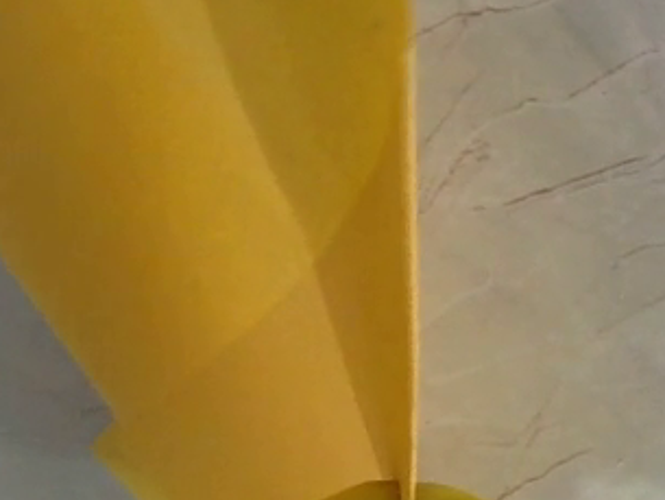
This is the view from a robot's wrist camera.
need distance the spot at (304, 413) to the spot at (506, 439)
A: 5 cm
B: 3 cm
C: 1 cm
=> B
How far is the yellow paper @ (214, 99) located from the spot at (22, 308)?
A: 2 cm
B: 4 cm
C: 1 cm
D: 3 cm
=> B
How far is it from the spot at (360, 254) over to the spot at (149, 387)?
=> 4 cm
